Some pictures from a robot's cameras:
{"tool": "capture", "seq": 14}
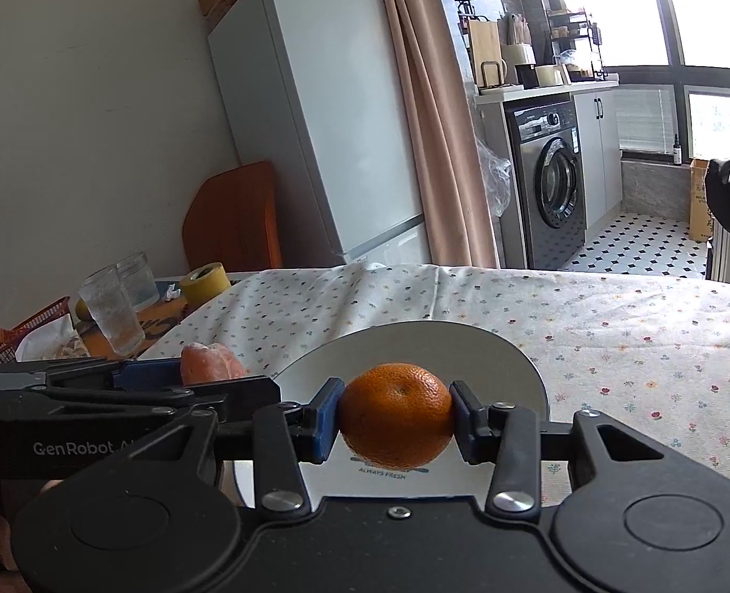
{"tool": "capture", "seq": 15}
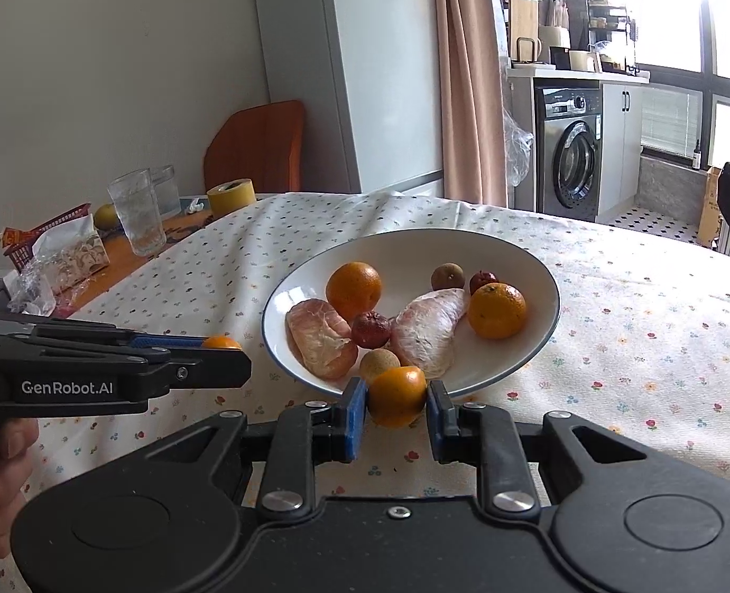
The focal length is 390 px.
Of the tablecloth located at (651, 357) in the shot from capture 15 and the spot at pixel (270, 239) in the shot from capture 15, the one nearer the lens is the tablecloth located at (651, 357) in the shot from capture 15.
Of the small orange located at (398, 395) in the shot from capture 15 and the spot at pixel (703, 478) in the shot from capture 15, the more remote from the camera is the small orange located at (398, 395) in the shot from capture 15.
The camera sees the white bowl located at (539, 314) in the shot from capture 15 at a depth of 239 mm.
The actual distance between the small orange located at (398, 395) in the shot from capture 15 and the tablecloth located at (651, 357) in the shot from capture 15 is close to 208 mm.
